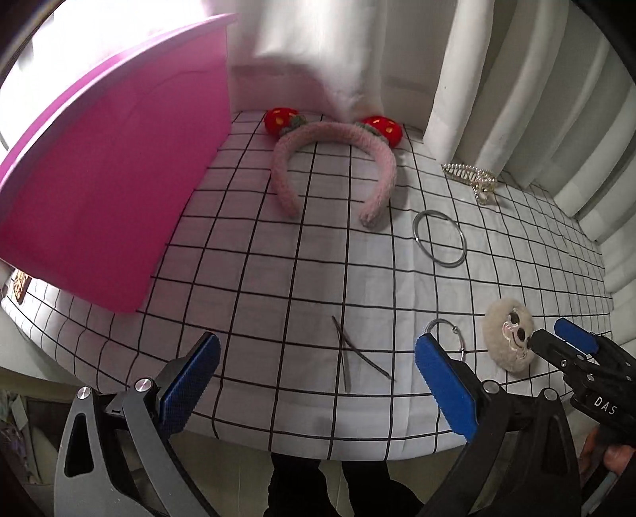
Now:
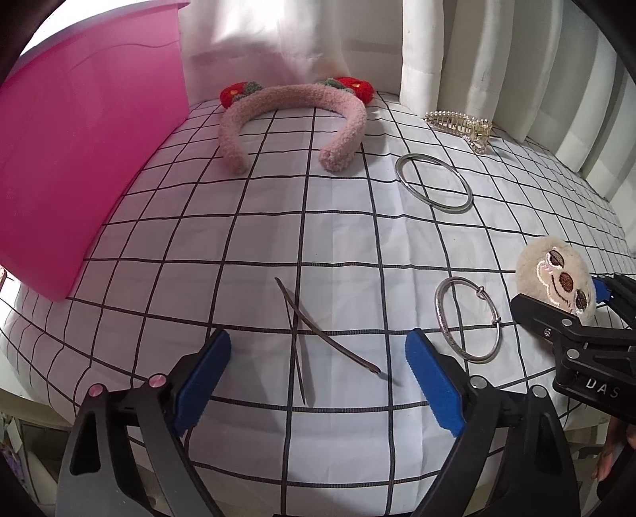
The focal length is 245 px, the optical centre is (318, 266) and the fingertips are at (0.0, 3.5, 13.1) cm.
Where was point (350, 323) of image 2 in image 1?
[372, 345]
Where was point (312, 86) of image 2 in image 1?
[351, 128]
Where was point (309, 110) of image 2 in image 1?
[345, 148]
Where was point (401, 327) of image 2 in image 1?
[403, 348]
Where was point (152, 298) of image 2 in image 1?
[233, 321]
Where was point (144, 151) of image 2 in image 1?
[196, 172]
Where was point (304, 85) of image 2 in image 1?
[344, 125]
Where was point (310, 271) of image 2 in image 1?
[350, 310]
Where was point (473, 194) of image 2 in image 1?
[467, 249]
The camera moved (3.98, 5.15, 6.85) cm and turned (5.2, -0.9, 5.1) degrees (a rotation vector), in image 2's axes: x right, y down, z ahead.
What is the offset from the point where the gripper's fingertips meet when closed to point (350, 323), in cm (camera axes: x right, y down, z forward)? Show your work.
In image 1: (372, 345)
Lens distortion: too large to triangulate
Depth by eye ≈ 12.1 cm
Right of the camera = (x - centre x) · depth / focal length = (350 - 318) · 12.1 / 245 = 1.6 cm
Down from the camera = (y - centre y) · depth / focal length = (323 - 266) · 12.1 / 245 = 2.8 cm
Offset = (right, down, depth) - fingertips = (1.6, 2.8, 12.1) - (0.0, 3.5, 13.1) = (1.6, -0.7, -1.0) cm
Between the fingers? yes
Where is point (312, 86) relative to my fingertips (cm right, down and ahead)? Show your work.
In image 1: (351, 128)
Lens distortion: too large to triangulate
Depth by eye ≈ 23.0 cm
Right of the camera ≈ -0.7 cm
Down from the camera ≈ -21.0 cm
Offset = (right, down, depth) - fingertips = (-0.7, -21.0, 23.0) - (0.0, 3.5, 13.1) = (-0.7, -24.5, 9.9) cm
Between the fingers? no
